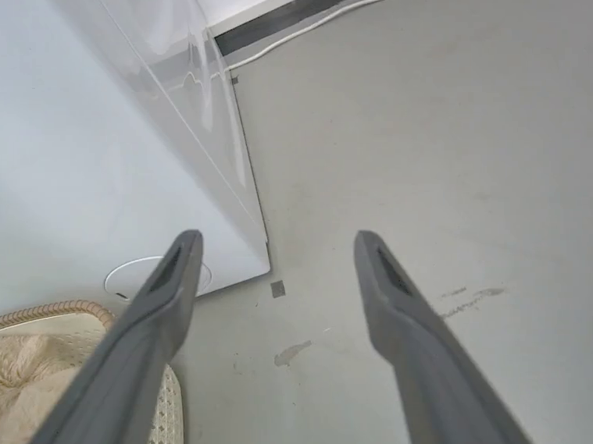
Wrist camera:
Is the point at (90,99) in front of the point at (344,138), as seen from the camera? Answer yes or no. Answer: yes
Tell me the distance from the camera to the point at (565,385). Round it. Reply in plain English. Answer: About 14 inches from the camera.
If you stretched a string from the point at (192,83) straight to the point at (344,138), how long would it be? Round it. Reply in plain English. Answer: Looks like 10 inches.
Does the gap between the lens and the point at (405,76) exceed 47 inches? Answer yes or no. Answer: no
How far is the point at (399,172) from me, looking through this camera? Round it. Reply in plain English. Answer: Maybe 20 inches.
